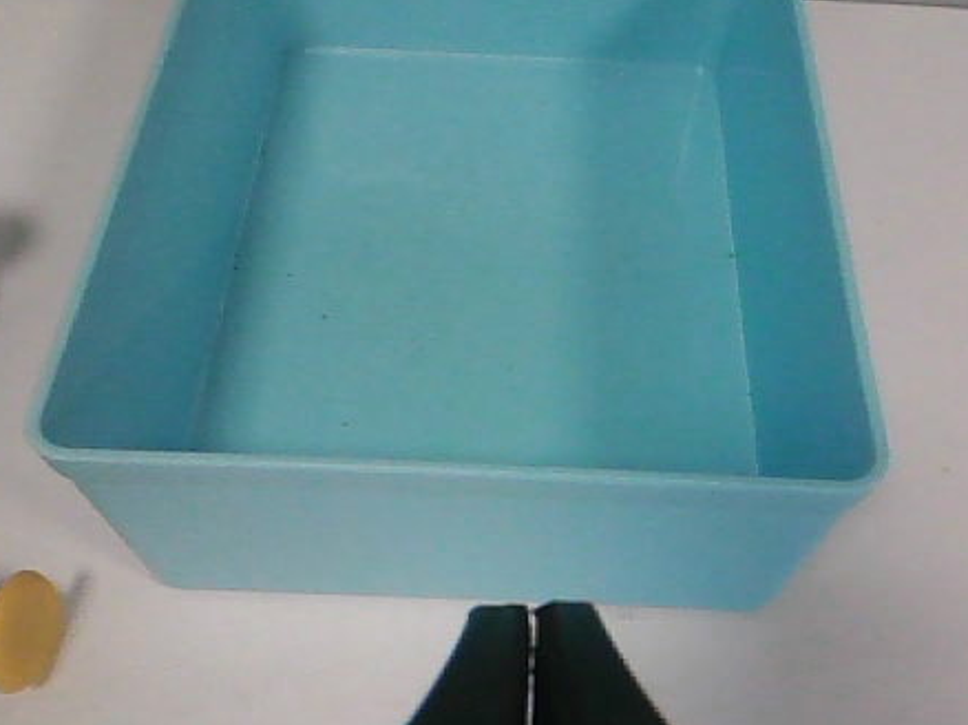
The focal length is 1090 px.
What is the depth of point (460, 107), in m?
0.516
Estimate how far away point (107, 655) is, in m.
0.369
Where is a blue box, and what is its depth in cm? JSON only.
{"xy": [463, 303], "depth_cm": 45.1}
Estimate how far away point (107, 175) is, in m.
0.490
